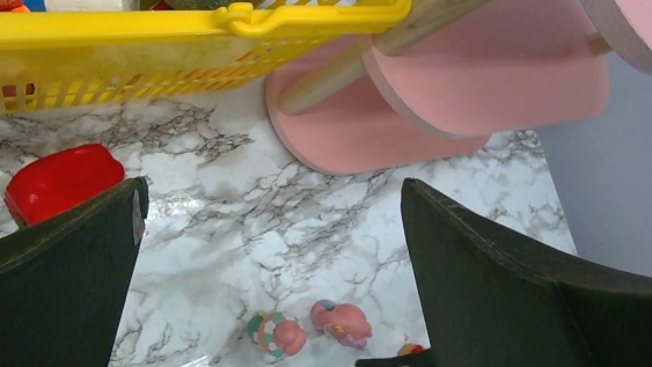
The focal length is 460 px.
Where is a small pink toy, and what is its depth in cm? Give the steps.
Position in the image: (343, 322)
Edge pixels: (313, 307), (371, 336)
Size in pixels = sqrt((371 - 313)**2 + (336 - 307)**2) = 65 px
Real size ~ 6.7 cm
Depth = focal length * real size / size in pixels = 460 * 6.7 / 65 = 47.4 cm
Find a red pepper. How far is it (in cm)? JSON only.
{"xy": [68, 177], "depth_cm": 35.4}
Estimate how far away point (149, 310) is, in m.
0.413
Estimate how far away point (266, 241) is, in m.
0.489
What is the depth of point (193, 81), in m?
0.420
